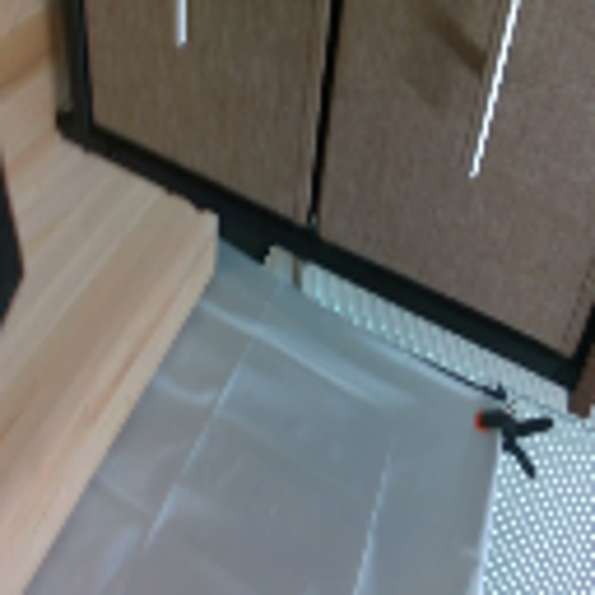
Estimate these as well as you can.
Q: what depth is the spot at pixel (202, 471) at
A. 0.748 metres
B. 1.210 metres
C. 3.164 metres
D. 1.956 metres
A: A. 0.748 metres
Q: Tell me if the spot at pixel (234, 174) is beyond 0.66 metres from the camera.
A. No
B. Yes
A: A. No
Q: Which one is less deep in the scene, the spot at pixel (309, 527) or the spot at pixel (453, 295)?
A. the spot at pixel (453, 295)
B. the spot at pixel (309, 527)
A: A. the spot at pixel (453, 295)
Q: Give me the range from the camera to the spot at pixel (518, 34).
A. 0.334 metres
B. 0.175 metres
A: A. 0.334 metres
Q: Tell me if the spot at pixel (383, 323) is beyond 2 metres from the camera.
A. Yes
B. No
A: B. No
